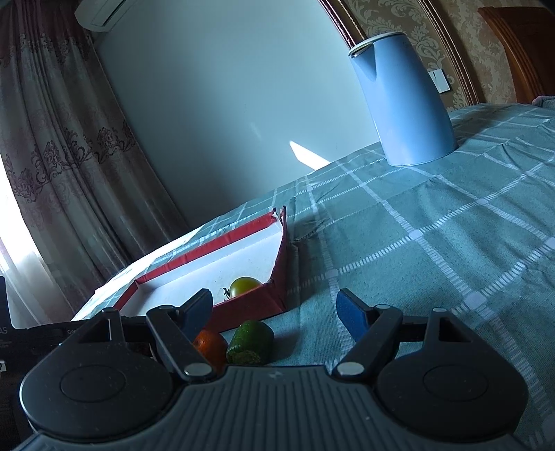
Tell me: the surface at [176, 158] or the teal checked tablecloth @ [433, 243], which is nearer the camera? teal checked tablecloth @ [433, 243]
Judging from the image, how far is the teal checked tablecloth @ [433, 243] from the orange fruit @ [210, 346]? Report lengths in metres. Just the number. 0.204
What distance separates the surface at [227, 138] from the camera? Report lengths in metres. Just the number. 1.156
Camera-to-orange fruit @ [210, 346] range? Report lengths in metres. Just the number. 0.183
